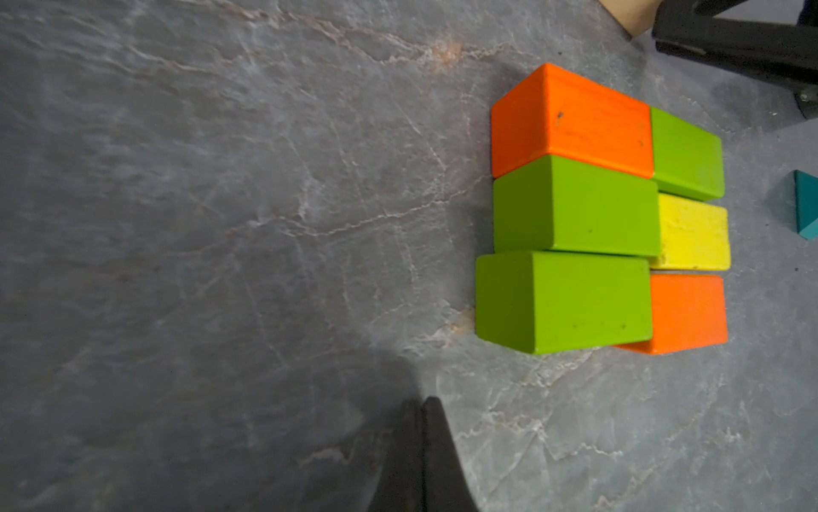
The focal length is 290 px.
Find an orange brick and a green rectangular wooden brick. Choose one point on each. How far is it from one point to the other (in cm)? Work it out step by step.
Orange brick: pixel (563, 116), depth ≈ 9.7 cm
Green rectangular wooden brick: pixel (688, 166), depth ≈ 12.7 cm
Difference in the image plane ≈ 7.2 cm
Depth difference = 12.7 − 9.7 = 3.0 cm
Total distance = √(difference in the image plane² + depth difference²) = √(7.2² + 3.0²) = 7.8 cm
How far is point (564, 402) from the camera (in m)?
0.128
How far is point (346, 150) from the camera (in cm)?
9.7
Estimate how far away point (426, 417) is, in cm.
8.4
